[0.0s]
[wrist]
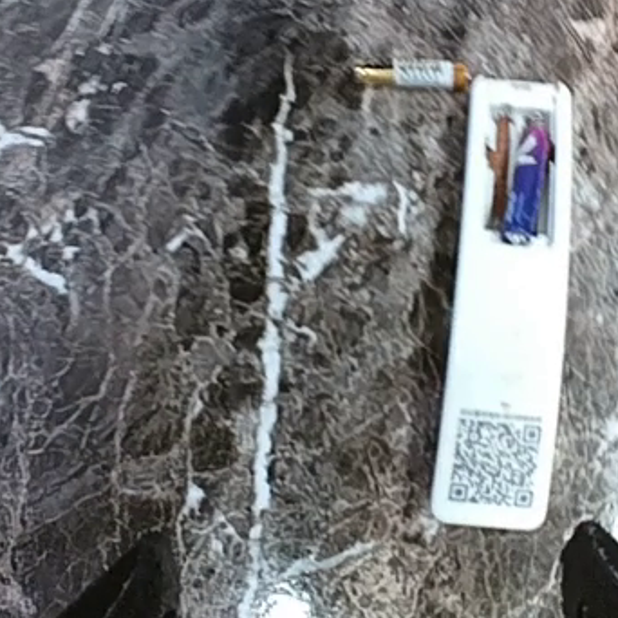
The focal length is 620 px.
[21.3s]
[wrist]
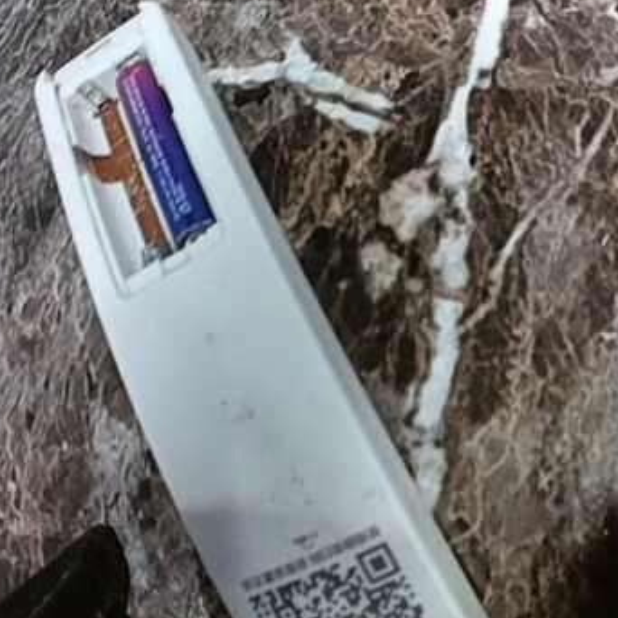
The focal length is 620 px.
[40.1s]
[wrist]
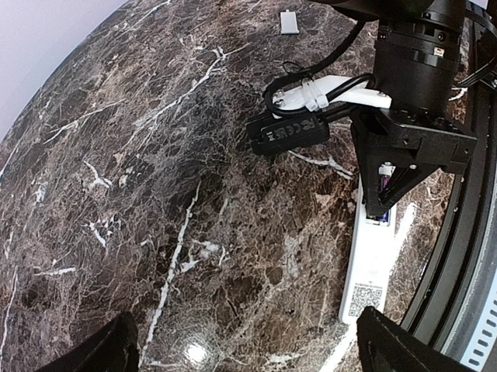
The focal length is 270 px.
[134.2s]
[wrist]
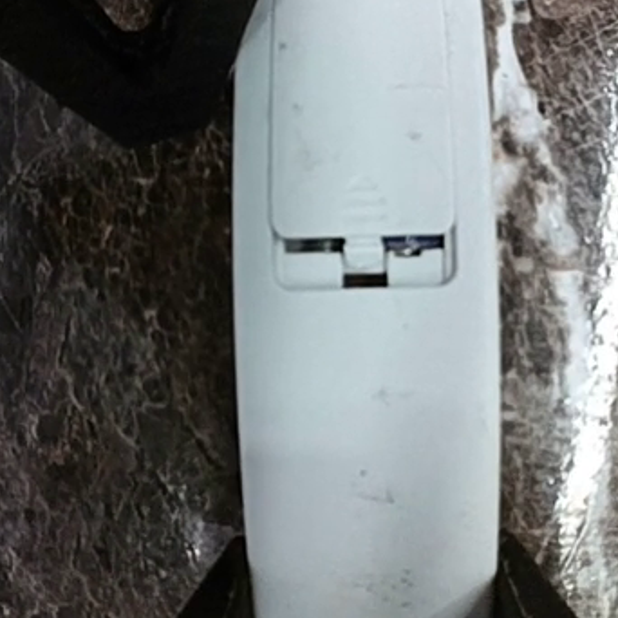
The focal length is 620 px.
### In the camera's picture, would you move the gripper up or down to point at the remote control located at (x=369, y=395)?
up

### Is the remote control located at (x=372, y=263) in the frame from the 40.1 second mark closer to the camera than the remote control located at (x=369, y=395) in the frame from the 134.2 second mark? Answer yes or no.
no

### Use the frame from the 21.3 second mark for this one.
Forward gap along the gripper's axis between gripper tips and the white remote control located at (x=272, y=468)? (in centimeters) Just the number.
0.6

